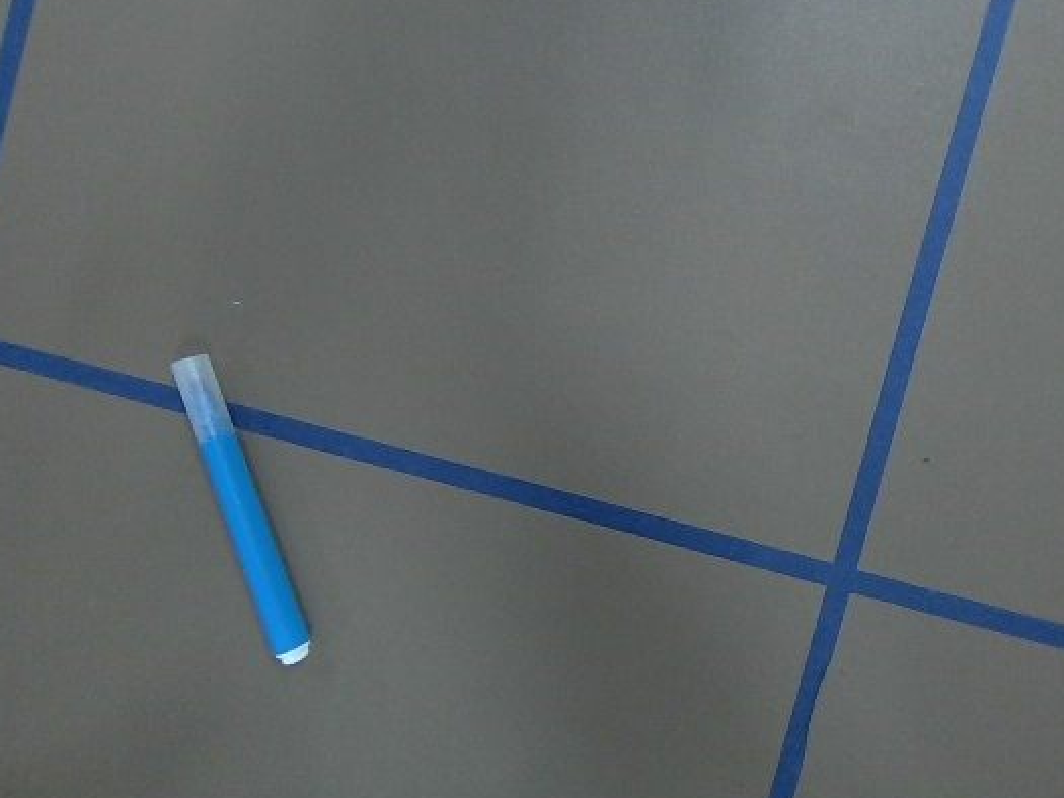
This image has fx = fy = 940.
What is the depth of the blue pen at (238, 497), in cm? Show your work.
Physical size ≈ 13.3 cm
Edge pixels: (189, 356), (296, 660)
Size in the image = √((296 − 189)² + (660 − 356)²) = 322 px
Depth = focal length × physical size / size in the image = 940 × 13.3 / 322 = 38.8 cm
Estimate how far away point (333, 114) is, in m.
0.396
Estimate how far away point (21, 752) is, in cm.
39.8
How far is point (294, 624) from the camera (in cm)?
38.6
